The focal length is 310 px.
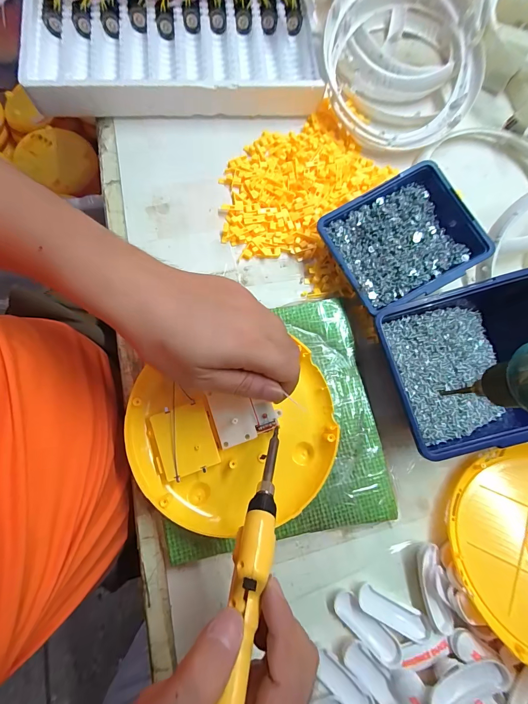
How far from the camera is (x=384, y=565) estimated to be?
295mm

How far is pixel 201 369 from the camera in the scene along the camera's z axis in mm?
201

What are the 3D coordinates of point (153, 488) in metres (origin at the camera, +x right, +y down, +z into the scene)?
(-0.095, 0.117, 0.262)

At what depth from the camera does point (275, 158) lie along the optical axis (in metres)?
0.38

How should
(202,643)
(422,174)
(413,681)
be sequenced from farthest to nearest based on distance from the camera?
(422,174)
(413,681)
(202,643)

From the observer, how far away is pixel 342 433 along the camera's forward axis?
0.30 meters

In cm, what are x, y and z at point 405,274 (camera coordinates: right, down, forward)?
(14.6, -8.0, 31.5)

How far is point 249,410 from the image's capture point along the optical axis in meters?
0.27

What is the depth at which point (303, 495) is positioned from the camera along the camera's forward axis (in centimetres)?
26.7

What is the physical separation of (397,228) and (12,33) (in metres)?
0.98

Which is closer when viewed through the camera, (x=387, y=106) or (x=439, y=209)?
(x=439, y=209)

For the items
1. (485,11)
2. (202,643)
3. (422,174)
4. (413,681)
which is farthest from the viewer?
(485,11)

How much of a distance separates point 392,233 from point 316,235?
8.1 cm

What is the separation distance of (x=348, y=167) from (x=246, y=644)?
45.0 centimetres

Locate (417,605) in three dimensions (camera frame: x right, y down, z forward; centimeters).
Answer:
(14.3, 23.6, 28.4)

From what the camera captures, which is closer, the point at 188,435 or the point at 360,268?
the point at 188,435

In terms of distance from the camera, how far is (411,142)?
0.38 metres

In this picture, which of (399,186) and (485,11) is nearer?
(399,186)

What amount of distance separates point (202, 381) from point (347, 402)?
0.544ft

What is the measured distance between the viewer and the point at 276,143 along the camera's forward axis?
0.38 m

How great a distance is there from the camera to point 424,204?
1.075ft

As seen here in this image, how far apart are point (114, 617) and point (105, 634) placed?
3.8cm

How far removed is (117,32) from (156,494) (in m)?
0.55
